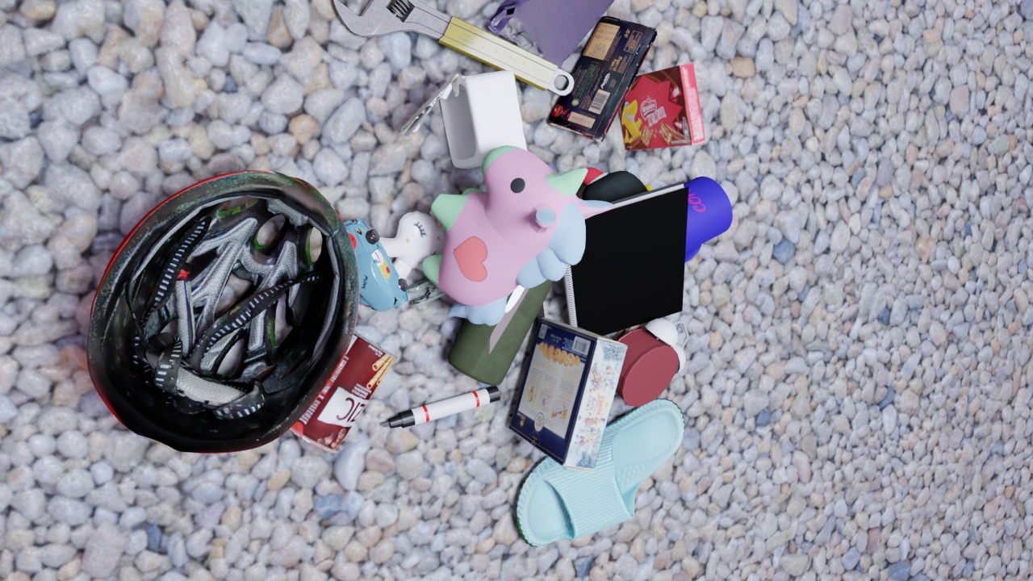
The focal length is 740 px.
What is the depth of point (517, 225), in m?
0.699
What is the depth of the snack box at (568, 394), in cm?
85.0
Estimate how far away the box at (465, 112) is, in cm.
79.1
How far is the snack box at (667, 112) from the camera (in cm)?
87.8
